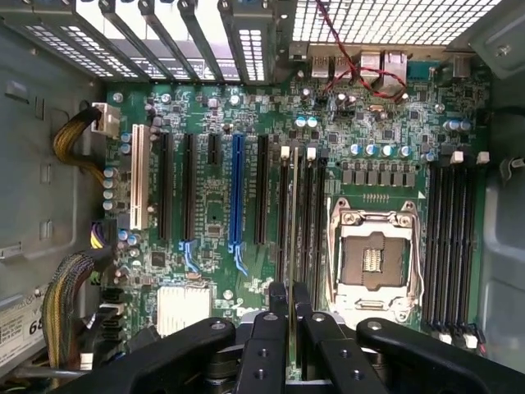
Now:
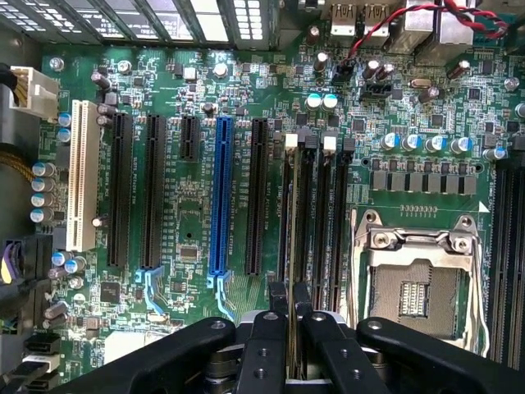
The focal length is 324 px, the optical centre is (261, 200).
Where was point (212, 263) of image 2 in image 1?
[231, 237]
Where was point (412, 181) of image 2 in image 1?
[370, 177]
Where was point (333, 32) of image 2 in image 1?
[313, 75]
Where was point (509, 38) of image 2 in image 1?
[437, 76]
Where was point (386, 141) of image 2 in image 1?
[351, 150]
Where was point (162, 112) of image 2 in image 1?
[193, 131]
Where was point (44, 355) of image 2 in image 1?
[114, 303]
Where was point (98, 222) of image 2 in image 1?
[152, 209]
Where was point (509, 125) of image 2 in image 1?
[438, 136]
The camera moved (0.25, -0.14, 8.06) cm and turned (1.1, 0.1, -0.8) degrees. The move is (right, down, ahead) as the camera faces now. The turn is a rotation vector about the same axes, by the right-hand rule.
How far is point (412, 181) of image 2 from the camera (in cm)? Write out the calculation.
Match in image 1: (370, 177)
Lens distortion: small
With the camera's turn undone = (370, 177) rotated by (-1.1, -0.1, 0.8) degrees = (370, 185)
Parallax in x = 370 - 412 = -42 px
Pixels from centre = 370 - 261 = 109 px
Depth = (focal length * move right - pixels from centre * move ahead) / parallax = (324 * 0.25 - 109 * 8.06) / (-42) = (81 - 878.54) / (-42) = -797.54 / (-42) = 19.0 cm
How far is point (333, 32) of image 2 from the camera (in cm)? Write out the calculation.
Match in image 1: (313, 75)
Lens distortion: small
With the camera's turn undone = (313, 75) rotated by (-1.1, -0.1, 0.8) degrees = (314, 83)
Parallax in y = 83 - 32 = 51 px
Pixels from centre = 83 - 200 = -117 px
Depth = (focal length * move down - pixels from centre * move ahead) / parallax = (324 * (-0.14) - (-117) * 8.06) / 51 = (-45.36 - (-943.02)) / 51 = 897.66 / 51 = 17.6 cm
